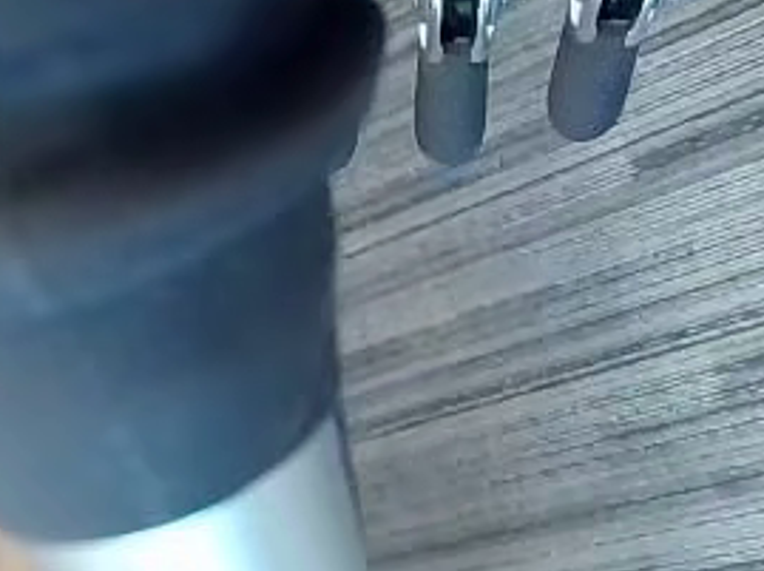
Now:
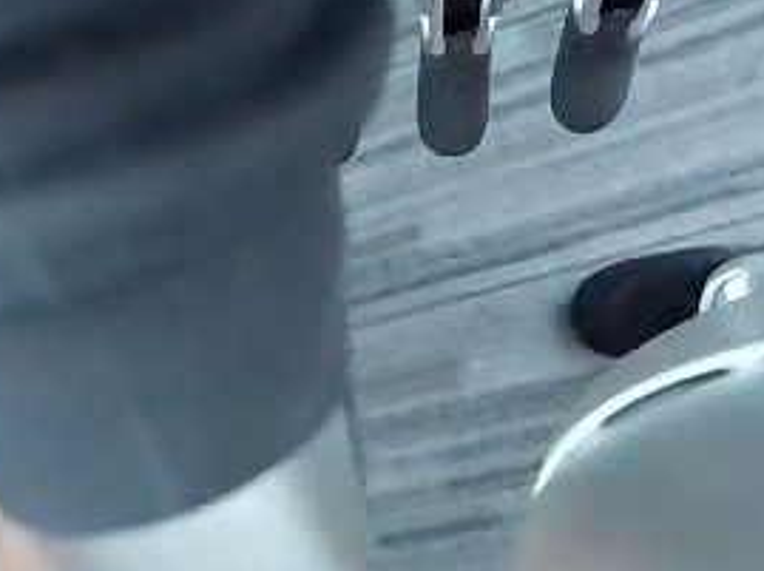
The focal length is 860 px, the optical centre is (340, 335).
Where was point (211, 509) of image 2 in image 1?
moved
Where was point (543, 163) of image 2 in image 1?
hidden
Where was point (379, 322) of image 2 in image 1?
hidden
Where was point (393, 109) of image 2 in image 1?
hidden
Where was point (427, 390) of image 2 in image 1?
hidden
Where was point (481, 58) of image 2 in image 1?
on the gripper
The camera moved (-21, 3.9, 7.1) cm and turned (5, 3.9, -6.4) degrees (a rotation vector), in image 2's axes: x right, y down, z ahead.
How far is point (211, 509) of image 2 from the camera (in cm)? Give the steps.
Same point in image 1: it moved, so can't triangulate
Depth ≈ 6.6 cm
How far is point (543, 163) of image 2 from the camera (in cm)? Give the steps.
Same point in image 1: hidden, so can't triangulate
Depth ≈ 59.9 cm
